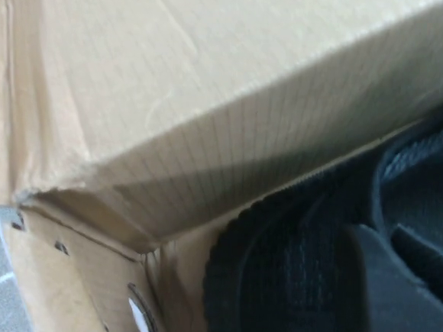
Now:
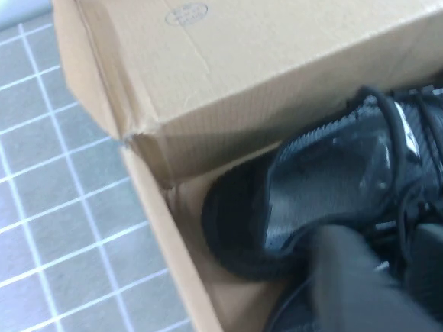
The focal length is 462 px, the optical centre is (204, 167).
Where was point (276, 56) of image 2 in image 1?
[331, 11]
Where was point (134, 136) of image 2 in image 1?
[38, 197]
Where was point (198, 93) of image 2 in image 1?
[174, 96]
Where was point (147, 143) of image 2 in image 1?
[79, 202]
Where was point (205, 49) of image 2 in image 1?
[190, 14]
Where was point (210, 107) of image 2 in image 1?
[201, 123]
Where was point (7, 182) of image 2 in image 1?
out of view
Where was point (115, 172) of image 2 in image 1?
hidden
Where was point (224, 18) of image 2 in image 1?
out of view
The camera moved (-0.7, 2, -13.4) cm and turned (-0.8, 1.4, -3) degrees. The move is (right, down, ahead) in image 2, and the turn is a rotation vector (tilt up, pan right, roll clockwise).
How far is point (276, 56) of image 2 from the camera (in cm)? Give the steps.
In image 1: (331, 11)
Lens distortion: small
With the camera's turn undone = (331, 11) rotated by (0.8, -1.4, 3) degrees = (328, 11)
Parallax in x = 328 - 276 = 52 px
Pixels from centre = 328 - 204 = 124 px
Depth = (focal length * move right - pixels from centre * move ahead) / parallax = (462 * (-0.7) - 124 * (-13.4)) / 52 = (-323.4 - (-1661.6)) / 52 = 1338.2 / 52 = 25.7 cm
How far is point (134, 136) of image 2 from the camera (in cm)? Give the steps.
In image 1: (38, 197)
Lens distortion: small
With the camera's turn undone = (38, 197) rotated by (0.8, -1.4, 3) degrees = (24, 182)
Parallax in x = 24 - 134 = -110 px
Pixels from centre = 24 - 204 = -180 px
Depth = (focal length * move right - pixels from centre * move ahead) / parallax = (462 * (-0.7) - (-180) * (-13.4)) / (-110) = (-323.4 - 2412) / (-110) = -2735.4 / (-110) = 24.9 cm
